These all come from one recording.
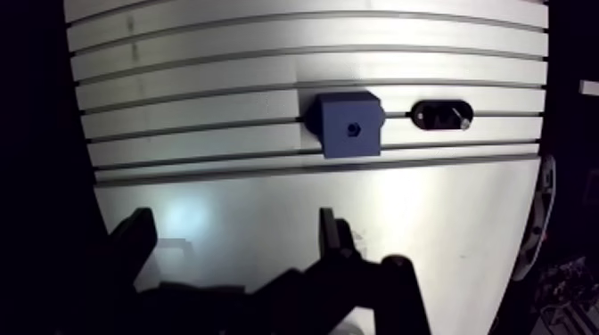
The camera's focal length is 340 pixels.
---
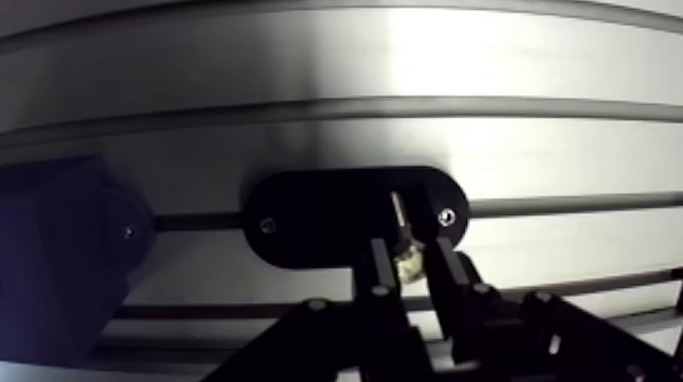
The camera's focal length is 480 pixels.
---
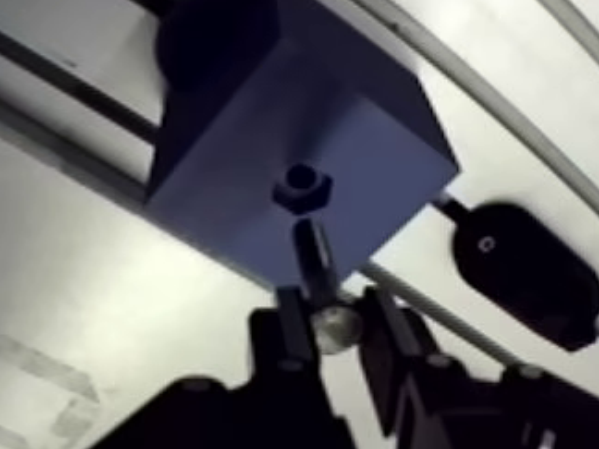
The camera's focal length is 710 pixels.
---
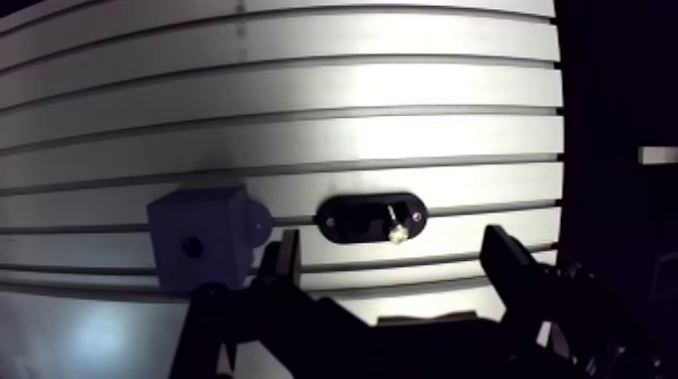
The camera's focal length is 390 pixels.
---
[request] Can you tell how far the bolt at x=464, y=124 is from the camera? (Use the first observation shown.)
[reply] 45.0 cm
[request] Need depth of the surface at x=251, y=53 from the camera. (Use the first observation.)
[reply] 45.8 cm
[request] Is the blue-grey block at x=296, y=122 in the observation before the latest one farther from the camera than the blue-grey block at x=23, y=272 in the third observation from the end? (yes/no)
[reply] yes
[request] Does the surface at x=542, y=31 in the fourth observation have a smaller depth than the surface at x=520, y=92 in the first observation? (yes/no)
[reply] yes
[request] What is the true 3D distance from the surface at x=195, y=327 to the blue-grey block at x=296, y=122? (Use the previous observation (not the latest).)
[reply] 16.3 cm
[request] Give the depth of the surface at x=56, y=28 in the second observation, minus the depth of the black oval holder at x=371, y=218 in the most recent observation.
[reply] -15.2 cm
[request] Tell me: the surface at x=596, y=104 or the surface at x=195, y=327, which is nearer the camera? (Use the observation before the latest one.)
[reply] the surface at x=596, y=104
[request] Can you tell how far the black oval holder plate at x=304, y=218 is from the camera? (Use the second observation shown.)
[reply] 21.2 cm
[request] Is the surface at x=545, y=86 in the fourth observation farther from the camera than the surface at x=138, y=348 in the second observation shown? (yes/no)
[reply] yes
